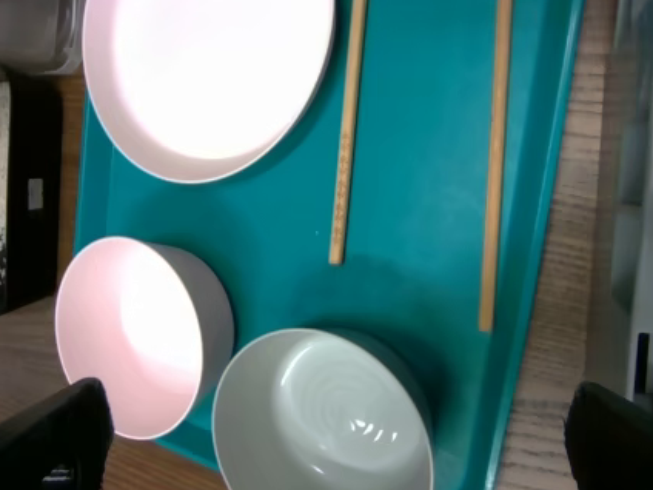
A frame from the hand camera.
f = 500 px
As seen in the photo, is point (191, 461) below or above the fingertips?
Point (191, 461) appears below the fingertips in the photo.
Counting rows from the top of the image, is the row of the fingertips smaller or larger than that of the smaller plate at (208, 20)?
The row number is larger for the fingertips.
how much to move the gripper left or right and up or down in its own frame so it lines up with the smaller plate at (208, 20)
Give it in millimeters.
Move 80 millimeters left and 58 millimeters up.
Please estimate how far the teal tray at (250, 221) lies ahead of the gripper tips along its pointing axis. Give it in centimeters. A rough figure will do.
About 21 centimeters along the axis.
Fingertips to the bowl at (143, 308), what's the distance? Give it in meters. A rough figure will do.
Something like 0.28 meters.
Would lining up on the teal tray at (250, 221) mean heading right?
no
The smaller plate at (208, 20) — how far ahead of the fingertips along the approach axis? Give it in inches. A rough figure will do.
About 10 inches.
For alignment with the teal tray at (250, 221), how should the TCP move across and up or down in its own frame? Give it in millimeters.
Move 54 millimeters left and 54 millimeters down.
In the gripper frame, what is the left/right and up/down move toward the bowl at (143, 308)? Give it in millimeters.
Shift 133 millimeters left and 124 millimeters down.
